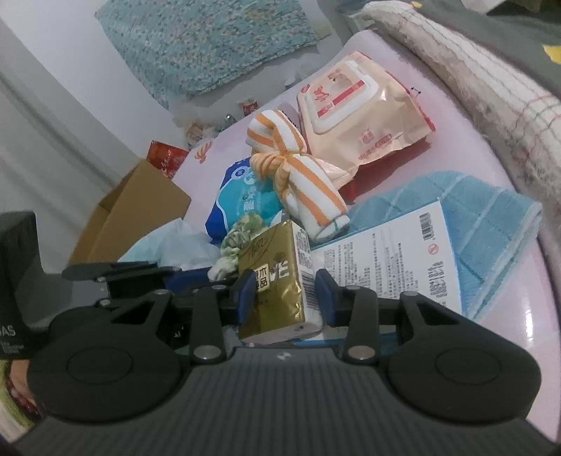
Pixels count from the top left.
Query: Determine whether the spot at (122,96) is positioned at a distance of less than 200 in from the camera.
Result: yes
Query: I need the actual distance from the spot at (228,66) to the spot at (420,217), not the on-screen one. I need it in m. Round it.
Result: roughly 1.79 m
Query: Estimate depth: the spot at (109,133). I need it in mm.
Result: roughly 1468 mm
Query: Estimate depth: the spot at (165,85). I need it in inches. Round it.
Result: roughly 67 in
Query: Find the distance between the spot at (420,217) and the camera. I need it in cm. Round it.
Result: roughly 13 cm
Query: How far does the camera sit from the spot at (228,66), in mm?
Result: roughly 1552 mm
